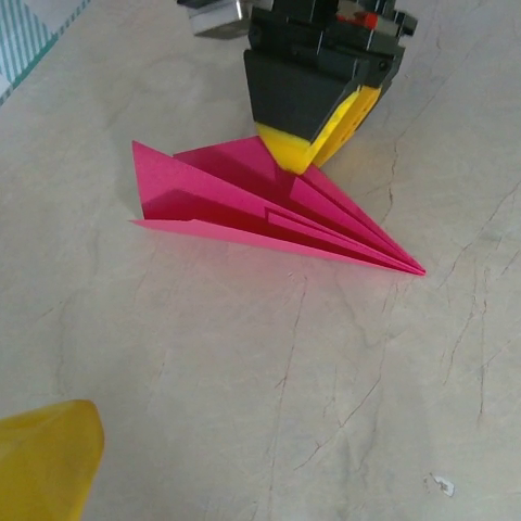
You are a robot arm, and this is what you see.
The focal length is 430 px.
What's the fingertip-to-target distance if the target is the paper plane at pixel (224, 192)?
195 mm.
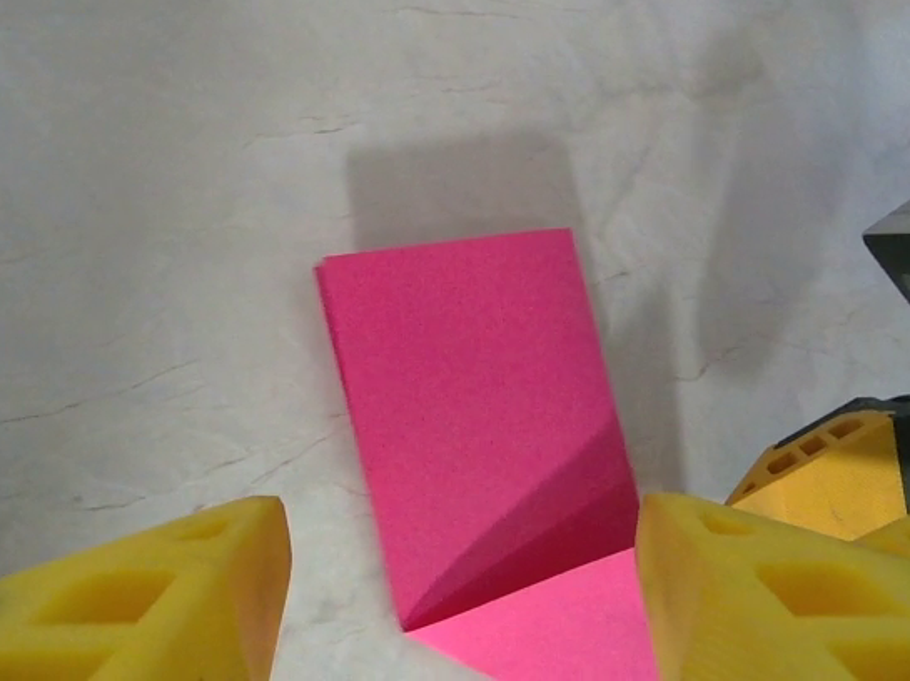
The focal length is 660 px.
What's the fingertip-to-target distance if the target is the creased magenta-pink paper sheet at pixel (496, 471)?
96 mm.
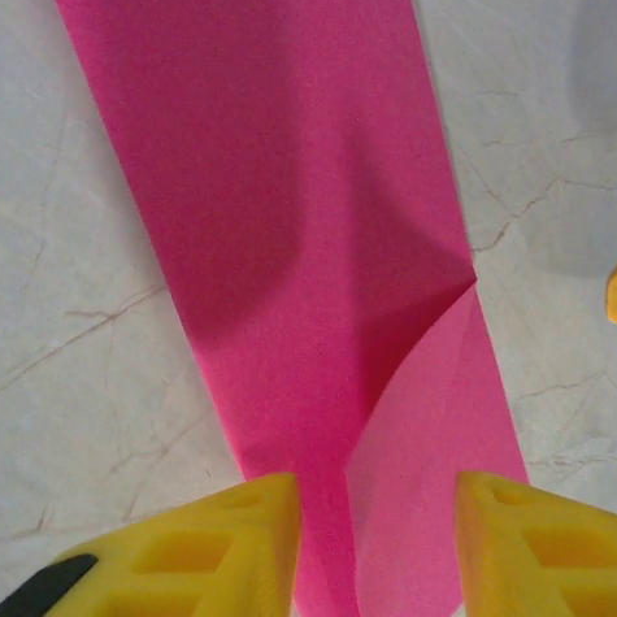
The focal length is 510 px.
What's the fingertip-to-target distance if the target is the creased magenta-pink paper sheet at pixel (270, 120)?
86 mm.
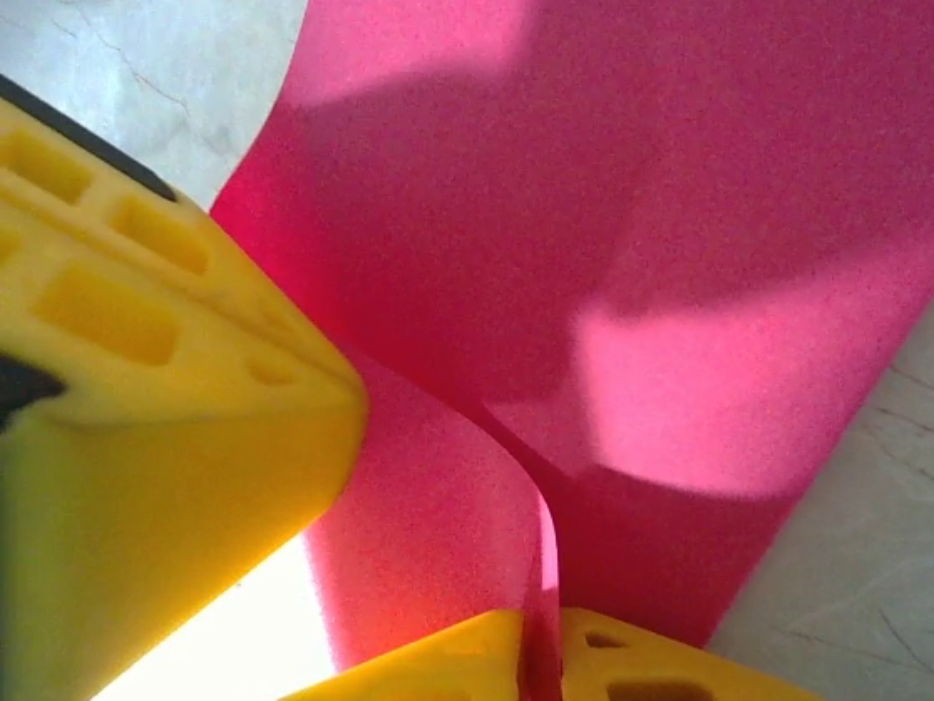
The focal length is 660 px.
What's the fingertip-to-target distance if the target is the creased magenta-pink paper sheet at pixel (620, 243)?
56 mm.
